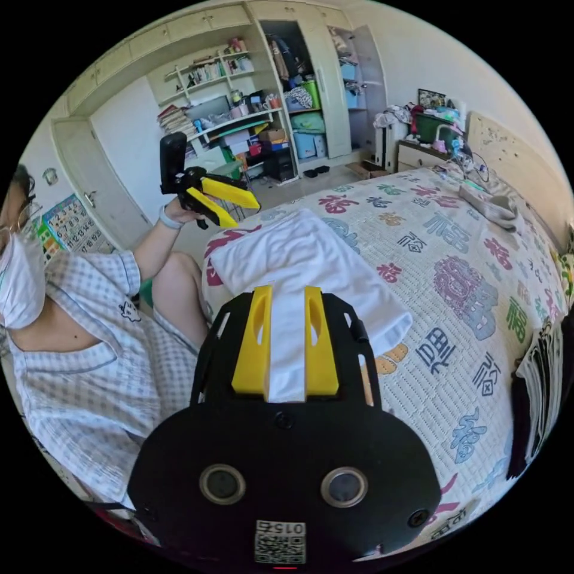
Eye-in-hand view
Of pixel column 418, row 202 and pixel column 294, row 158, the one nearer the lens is pixel column 418, row 202.
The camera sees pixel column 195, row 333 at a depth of 51.7 cm.
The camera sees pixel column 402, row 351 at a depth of 20.4 cm.
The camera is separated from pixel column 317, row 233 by 38.2 cm.
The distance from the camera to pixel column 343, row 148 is 167.0 cm.
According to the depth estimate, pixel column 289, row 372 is 22.5 cm from the camera.
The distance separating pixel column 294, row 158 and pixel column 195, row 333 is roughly 201.6 cm.
